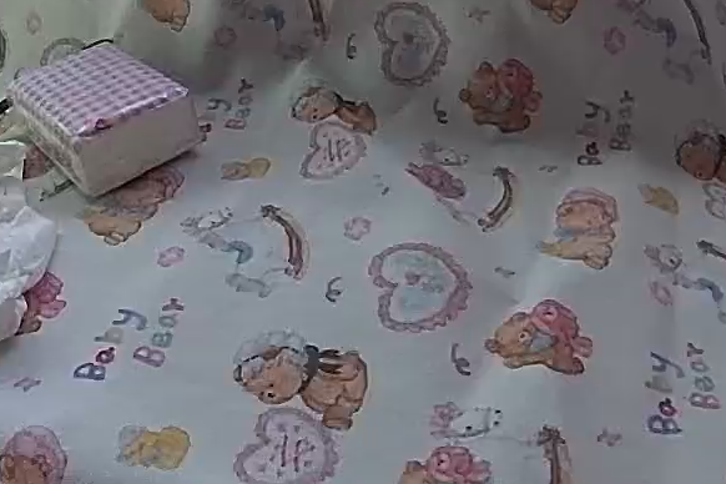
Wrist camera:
Is the pink checked tissue pack too wide to be grasped by fingers that can open only to 5 in?
No
For the pink checked tissue pack to end up horizontally centred in the image, which way sideways does it need to move?
Right
